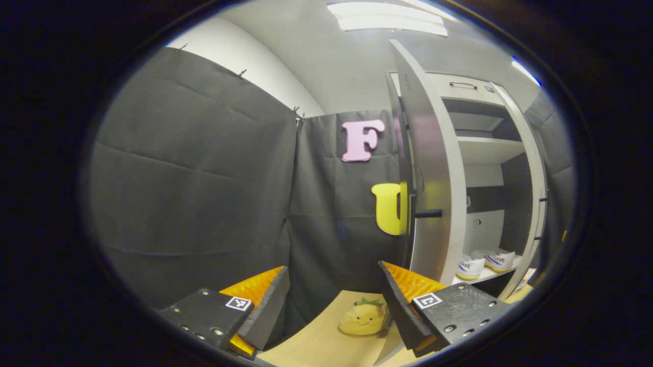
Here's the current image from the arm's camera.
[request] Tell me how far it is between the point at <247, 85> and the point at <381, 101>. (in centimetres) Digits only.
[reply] 235.3
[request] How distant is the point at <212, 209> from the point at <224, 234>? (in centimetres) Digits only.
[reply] 14.6
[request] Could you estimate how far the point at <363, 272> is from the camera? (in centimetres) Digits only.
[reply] 85.5
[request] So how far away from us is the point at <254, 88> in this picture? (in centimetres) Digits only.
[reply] 79.2
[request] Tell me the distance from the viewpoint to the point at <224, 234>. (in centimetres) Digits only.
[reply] 61.6
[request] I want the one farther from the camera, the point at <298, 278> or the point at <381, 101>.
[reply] point at <381, 101>
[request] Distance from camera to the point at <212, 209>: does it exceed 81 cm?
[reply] nope
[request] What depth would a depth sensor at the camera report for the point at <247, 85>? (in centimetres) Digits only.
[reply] 74.1
